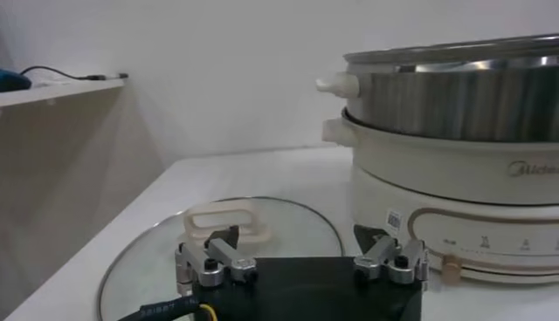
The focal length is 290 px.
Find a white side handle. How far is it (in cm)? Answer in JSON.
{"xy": [341, 84], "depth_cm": 31.3}
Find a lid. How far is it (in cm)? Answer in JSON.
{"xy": [534, 46], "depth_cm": 19.2}
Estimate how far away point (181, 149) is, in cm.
73.4
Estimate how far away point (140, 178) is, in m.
0.764
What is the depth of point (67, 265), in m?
0.371
